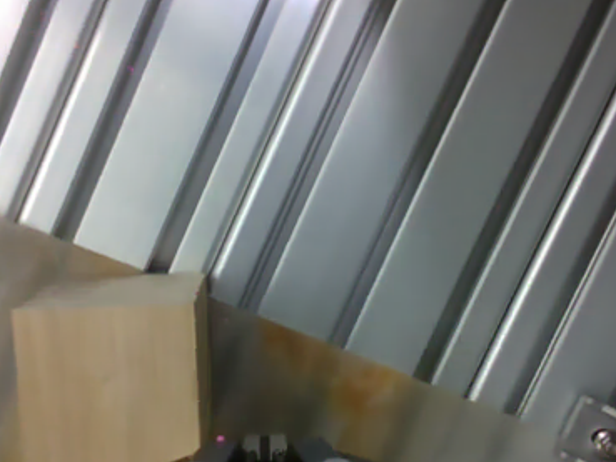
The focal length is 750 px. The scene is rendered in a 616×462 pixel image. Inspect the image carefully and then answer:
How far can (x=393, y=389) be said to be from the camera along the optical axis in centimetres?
31.6

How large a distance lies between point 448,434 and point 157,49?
0.198 meters

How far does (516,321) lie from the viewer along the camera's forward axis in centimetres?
31.8

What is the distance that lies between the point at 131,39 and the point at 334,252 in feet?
0.384

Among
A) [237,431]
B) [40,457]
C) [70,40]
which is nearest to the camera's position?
[40,457]

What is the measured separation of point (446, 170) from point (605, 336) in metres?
0.097

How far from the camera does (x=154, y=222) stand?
30.2 cm

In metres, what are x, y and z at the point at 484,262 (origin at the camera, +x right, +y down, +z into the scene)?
(0.073, 0.013, 0.314)

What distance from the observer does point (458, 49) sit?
304 millimetres

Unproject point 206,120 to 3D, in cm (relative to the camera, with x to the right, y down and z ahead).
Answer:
(-4.1, -4.4, 29.9)

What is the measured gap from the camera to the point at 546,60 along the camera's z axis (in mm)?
308

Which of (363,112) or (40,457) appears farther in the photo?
(363,112)

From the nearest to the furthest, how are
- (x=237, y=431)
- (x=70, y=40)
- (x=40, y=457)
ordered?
(x=40, y=457) < (x=70, y=40) < (x=237, y=431)

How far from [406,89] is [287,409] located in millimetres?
140

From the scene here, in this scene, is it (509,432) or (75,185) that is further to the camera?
(509,432)

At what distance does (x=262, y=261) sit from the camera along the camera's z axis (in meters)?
0.307

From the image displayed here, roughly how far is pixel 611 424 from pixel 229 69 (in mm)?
213

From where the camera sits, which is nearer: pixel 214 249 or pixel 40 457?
pixel 40 457

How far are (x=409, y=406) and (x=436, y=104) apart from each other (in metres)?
0.125

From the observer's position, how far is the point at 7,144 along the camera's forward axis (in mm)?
294

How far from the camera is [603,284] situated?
0.319 m

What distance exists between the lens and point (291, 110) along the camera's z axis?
0.989ft

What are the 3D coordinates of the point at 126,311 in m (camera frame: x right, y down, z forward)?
(-0.059, 0.026, 0.243)
